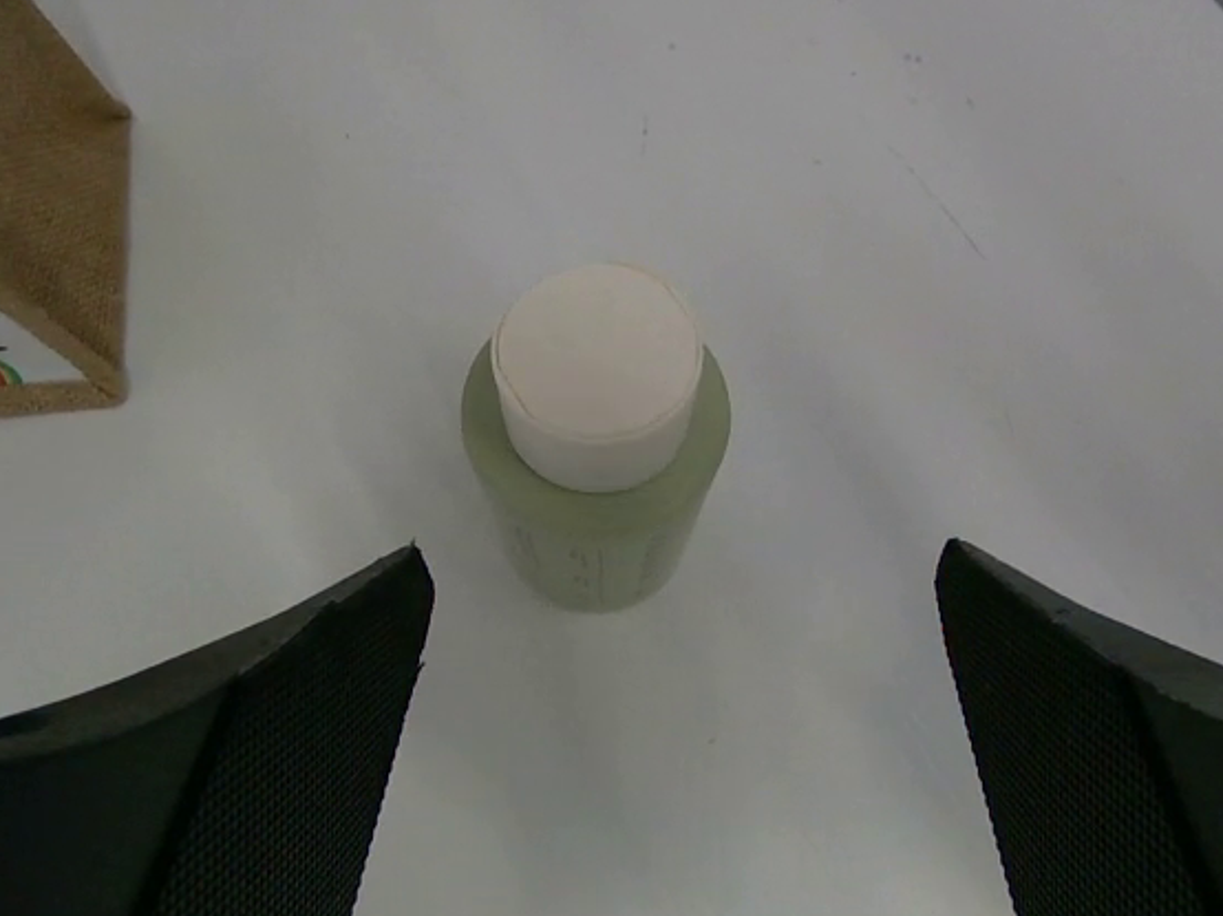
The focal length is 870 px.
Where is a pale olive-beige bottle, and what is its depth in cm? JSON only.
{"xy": [588, 389], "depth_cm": 18.9}
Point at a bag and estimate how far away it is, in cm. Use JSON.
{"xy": [54, 135], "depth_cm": 31.7}
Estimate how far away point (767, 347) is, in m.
0.36
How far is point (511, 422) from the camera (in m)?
0.19
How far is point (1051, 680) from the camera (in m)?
0.10
